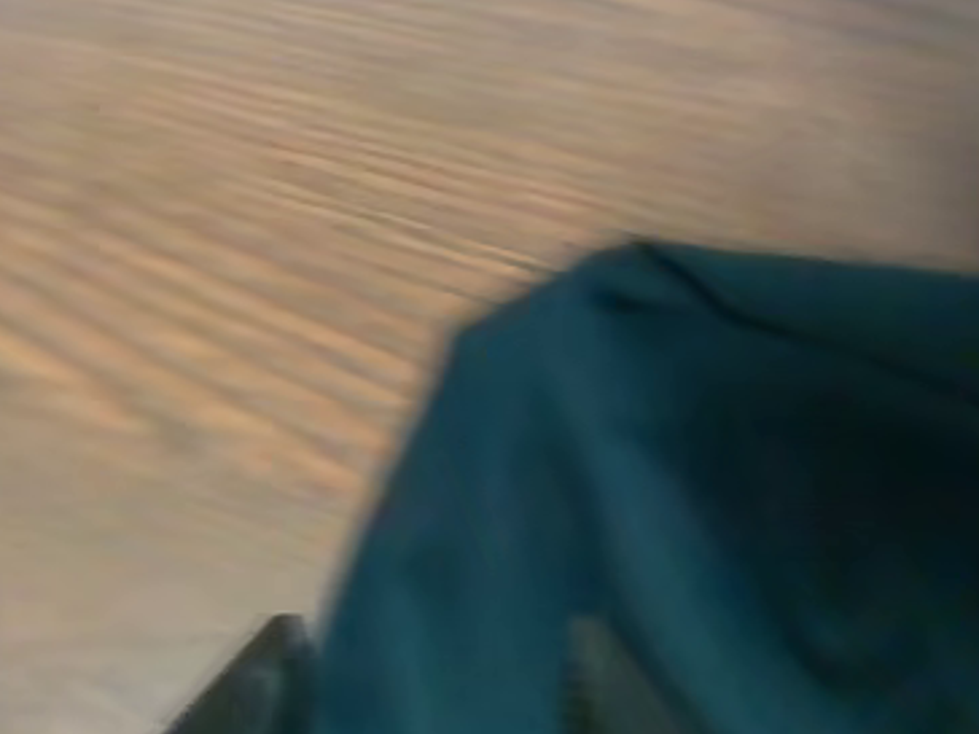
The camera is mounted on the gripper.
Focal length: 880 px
1. How far must the fingertips go to be at the dark fabric at x=907, y=493?
approximately 18.2 centimeters
